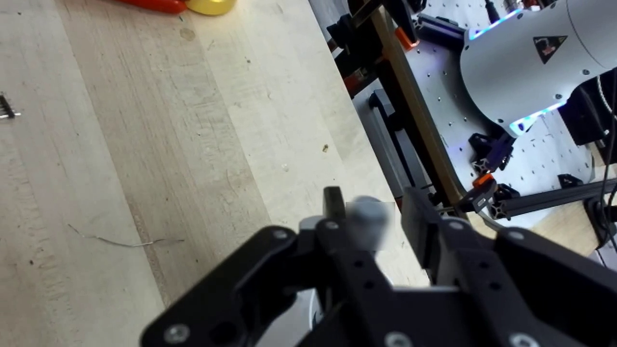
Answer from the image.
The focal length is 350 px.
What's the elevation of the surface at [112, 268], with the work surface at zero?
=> It's 0 mm up.
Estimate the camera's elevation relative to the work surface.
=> It's 261 mm up.
